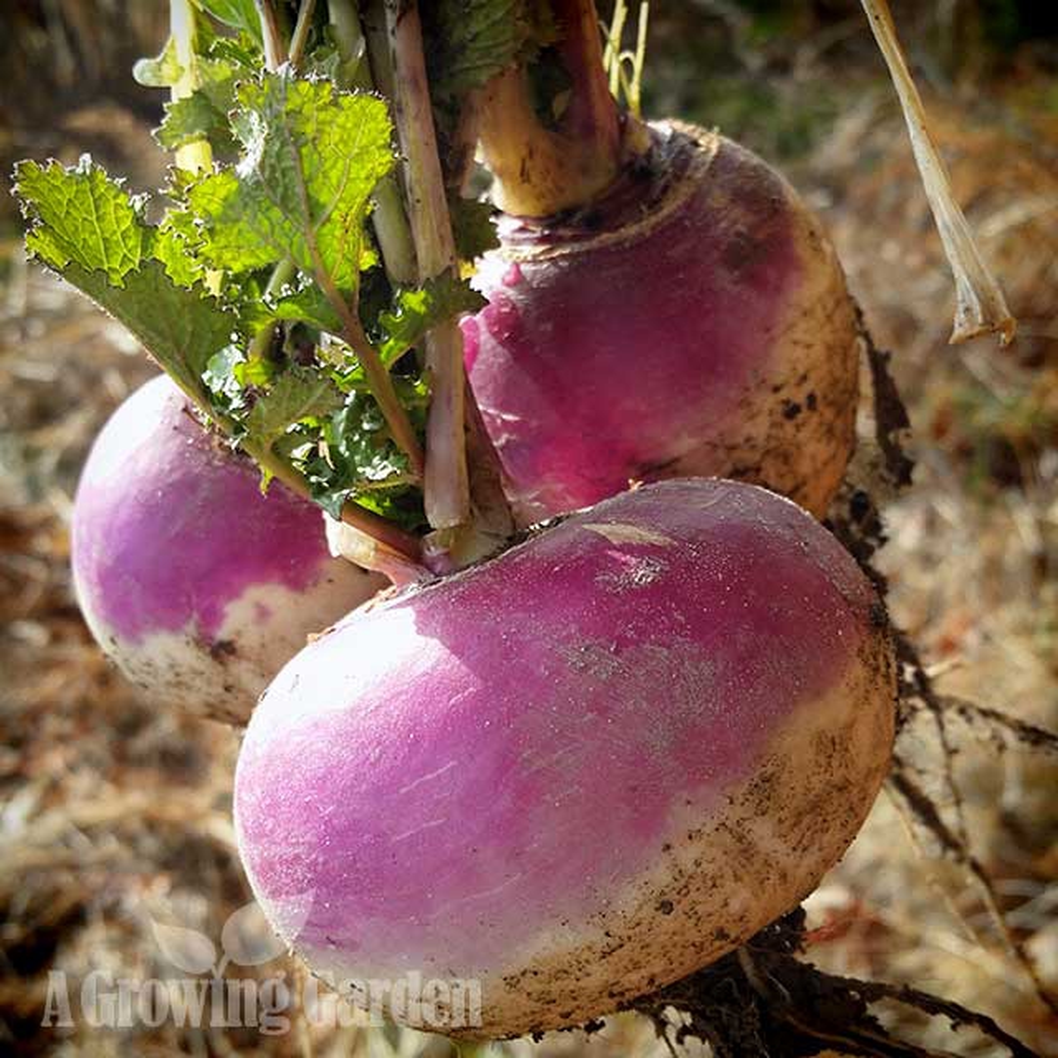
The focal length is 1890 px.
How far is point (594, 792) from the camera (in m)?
0.274
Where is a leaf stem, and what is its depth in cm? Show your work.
Position in the image: (371, 366)
Opposite edges: (309, 240), (422, 476)
Apparent size = sqrt((422 - 309)**2 + (476 - 240)**2) = 262 px
Actual size ~ 4.0 cm
Distance = focal length * actual size / apparent size = 1890 * 4.0 / 262 = 28.9 cm
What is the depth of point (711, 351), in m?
0.338
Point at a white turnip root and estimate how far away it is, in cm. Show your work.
Position in the image: (572, 757)
Opposite edges: (255, 891), (885, 619)
Apparent size = sqrt((885 - 255)**2 + (891 - 619)**2) = 686 px
Actual size ~ 10.3 cm
Distance = focal length * actual size / apparent size = 1890 * 10.3 / 686 = 28.4 cm
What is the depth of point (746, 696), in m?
0.282
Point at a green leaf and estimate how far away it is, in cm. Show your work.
Position in the image: (121, 263)
Opposite edges: (23, 162), (209, 359)
Apparent size = sqrt((209 - 23)**2 + (359 - 162)**2) = 271 px
Actual size ~ 4.0 cm
Distance = focal length * actual size / apparent size = 1890 * 4.0 / 271 = 27.9 cm
